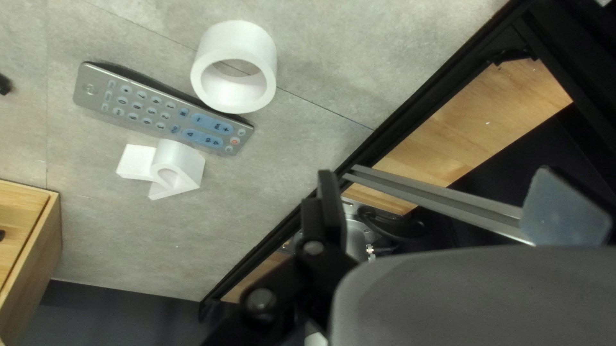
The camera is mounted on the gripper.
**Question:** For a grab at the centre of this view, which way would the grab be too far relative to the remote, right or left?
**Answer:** right

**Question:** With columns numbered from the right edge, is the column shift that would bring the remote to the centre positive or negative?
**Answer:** negative

